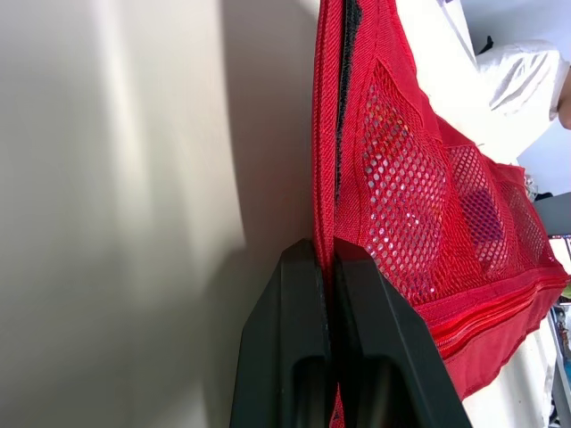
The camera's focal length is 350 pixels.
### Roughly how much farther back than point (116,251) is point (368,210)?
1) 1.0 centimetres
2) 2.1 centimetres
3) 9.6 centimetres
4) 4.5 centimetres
4

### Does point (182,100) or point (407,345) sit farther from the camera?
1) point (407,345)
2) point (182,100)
2

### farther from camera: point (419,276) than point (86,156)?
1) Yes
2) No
1

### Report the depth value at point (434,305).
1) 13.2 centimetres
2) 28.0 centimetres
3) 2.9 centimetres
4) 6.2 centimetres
1

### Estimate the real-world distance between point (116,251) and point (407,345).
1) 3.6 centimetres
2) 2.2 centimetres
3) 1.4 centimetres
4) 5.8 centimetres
4

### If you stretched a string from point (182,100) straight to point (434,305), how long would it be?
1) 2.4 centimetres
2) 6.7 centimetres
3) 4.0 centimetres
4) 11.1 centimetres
4

